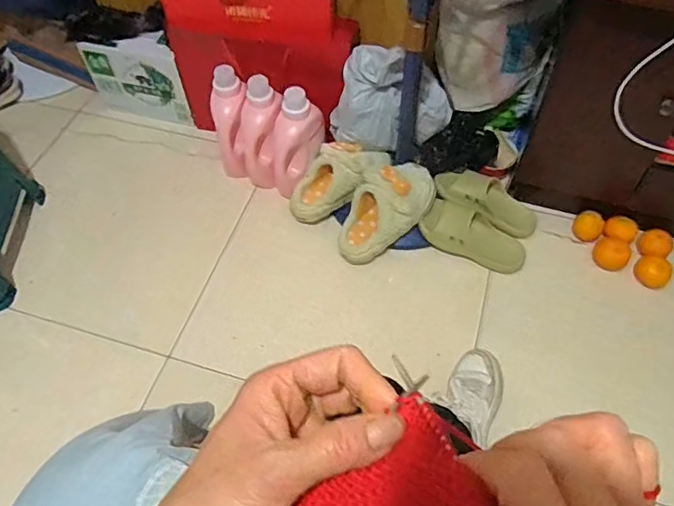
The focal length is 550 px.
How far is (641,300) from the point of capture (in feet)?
3.755

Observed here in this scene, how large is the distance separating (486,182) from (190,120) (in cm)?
79.5

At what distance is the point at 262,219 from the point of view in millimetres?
1319

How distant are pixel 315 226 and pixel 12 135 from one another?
88.4cm

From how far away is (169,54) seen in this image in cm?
133.4

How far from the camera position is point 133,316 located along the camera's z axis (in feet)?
3.813

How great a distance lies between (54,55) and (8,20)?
147 millimetres

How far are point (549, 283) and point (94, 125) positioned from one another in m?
1.254

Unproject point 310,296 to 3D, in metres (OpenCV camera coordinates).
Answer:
(-0.060, 0.096, 1.211)

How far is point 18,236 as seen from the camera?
1.313m

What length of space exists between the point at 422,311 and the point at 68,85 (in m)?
1.165

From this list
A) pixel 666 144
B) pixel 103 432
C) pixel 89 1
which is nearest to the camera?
pixel 103 432

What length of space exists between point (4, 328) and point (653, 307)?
55.25 inches

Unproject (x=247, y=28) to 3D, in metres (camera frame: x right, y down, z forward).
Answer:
(-0.194, -0.487, 1.184)

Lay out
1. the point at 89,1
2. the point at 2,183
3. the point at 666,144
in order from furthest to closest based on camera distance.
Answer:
the point at 89,1, the point at 2,183, the point at 666,144

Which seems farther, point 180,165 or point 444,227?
point 180,165

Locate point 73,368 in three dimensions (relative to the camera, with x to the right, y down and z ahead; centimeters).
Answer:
(-54.8, 24.2, 113.8)

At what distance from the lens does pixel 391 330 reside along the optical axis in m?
1.163

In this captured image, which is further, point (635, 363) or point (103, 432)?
point (635, 363)

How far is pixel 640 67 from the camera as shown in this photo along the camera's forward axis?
2.851ft

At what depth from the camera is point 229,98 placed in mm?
1222

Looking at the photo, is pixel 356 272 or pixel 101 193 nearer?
pixel 356 272

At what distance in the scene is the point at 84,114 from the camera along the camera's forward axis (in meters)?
1.522
